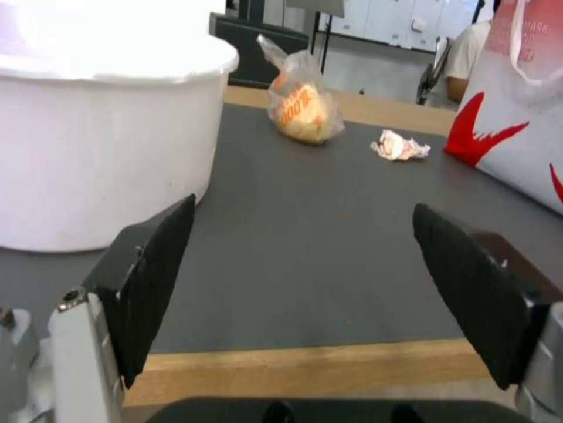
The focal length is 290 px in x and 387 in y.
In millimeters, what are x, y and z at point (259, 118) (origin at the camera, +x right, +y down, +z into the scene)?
(-34, -110, 444)

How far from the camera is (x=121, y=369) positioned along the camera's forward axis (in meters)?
0.079

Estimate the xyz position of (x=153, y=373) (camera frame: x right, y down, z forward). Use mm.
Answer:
(-64, 60, 142)

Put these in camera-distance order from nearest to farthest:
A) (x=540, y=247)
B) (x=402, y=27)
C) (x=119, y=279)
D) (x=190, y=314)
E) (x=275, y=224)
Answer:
(x=119, y=279) → (x=190, y=314) → (x=275, y=224) → (x=540, y=247) → (x=402, y=27)

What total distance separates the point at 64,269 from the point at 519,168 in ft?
1.703

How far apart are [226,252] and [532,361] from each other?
0.564ft

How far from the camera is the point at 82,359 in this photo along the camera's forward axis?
61 mm

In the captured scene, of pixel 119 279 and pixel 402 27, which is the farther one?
pixel 402 27

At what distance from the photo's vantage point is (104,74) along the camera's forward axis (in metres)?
0.131

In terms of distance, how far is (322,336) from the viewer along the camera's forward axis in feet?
0.559

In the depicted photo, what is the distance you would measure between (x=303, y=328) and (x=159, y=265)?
0.102 m

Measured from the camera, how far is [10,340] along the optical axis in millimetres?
66

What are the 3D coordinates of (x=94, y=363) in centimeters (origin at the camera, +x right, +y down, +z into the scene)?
(-4.1, 2.4, 6.1)

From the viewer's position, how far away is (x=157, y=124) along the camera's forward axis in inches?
6.44

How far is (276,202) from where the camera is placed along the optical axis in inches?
10.61

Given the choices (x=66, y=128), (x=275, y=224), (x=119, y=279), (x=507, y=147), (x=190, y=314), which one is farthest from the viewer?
(x=507, y=147)

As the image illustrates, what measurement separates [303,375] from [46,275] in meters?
0.157

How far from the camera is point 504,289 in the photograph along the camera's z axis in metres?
0.079

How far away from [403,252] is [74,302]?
236 millimetres

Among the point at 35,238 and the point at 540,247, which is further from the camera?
the point at 540,247

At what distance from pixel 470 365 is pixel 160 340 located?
0.195 m

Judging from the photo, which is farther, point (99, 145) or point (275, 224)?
point (275, 224)

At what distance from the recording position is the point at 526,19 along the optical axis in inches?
13.44
